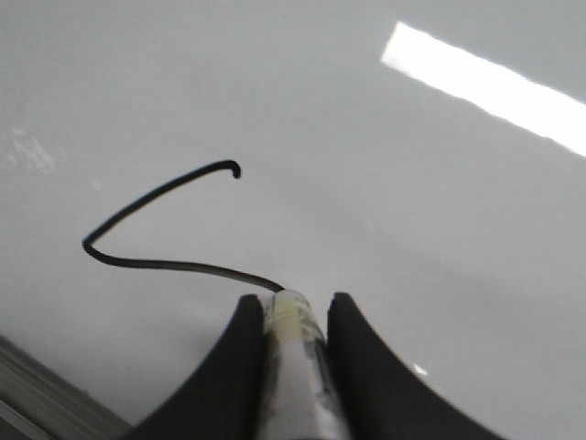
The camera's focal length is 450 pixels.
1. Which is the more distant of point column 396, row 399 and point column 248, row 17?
point column 248, row 17
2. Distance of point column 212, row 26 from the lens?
185 millimeters
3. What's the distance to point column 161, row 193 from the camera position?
183 millimeters
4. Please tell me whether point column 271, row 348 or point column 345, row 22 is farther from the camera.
point column 345, row 22
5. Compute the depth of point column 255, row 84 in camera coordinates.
184 millimeters
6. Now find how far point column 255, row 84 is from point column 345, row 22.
45 millimeters
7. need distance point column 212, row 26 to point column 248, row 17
15 millimeters
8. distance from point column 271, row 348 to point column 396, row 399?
30 millimeters
